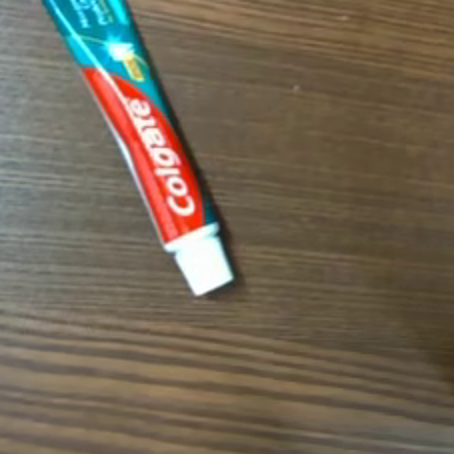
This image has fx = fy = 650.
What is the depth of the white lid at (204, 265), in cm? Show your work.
Real size ≈ 1.9 cm
Opposite edges: (192, 240), (215, 286)
Size in pixels = sqrt((215 - 192)^2 + (286 - 240)^2) = 51 px
Depth = focal length * real size / size in pixels = 650 * 1.9 / 51 = 24.2 cm
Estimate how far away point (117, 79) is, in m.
0.240
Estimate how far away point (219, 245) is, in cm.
24.3
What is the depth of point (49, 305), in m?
0.246
